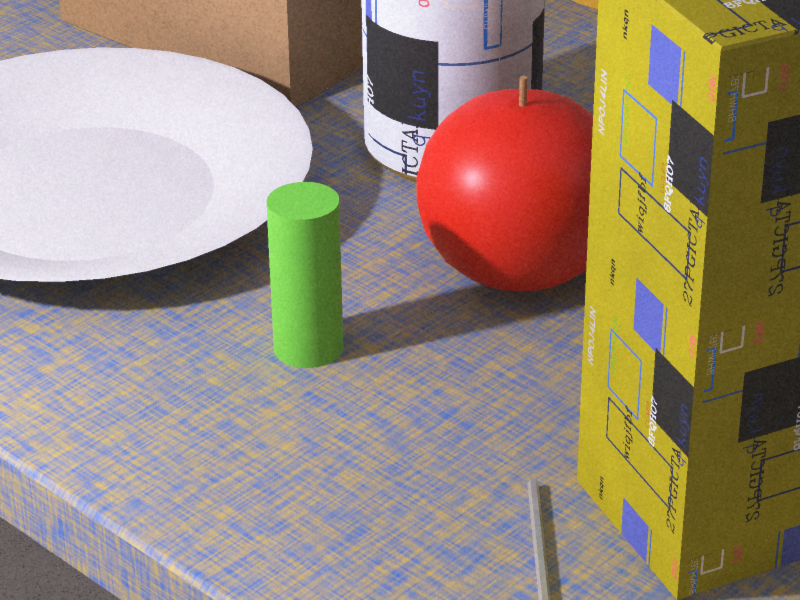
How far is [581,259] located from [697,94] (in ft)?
0.633

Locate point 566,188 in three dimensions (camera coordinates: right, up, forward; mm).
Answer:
(54, 36, 719)

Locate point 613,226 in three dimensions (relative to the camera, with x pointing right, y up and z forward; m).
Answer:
(0.058, 0.020, 0.606)

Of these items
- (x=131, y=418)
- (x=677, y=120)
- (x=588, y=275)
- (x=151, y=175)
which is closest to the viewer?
(x=677, y=120)

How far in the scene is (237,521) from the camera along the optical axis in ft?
2.158

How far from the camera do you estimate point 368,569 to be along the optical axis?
0.639m

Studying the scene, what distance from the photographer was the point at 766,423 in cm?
60.4

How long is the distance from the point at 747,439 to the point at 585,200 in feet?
0.465

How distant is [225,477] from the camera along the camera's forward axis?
26.58 inches

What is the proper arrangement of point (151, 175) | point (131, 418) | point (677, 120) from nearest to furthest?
point (677, 120) → point (131, 418) → point (151, 175)

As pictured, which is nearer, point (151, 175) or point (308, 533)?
point (308, 533)

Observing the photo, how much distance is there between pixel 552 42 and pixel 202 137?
16.2 cm

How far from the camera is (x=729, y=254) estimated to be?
0.566 meters

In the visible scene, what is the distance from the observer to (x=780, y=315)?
585mm

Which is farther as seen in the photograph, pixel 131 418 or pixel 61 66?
pixel 61 66

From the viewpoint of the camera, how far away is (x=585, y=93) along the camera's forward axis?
87.4cm

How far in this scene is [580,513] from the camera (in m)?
0.659

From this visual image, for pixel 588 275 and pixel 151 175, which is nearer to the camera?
pixel 588 275

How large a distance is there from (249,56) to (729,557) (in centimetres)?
32.8

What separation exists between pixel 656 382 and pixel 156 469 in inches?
6.46

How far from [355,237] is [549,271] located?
0.285 feet

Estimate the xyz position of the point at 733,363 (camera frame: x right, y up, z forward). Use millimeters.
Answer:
(88, -17, 587)

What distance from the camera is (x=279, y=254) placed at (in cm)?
70.1
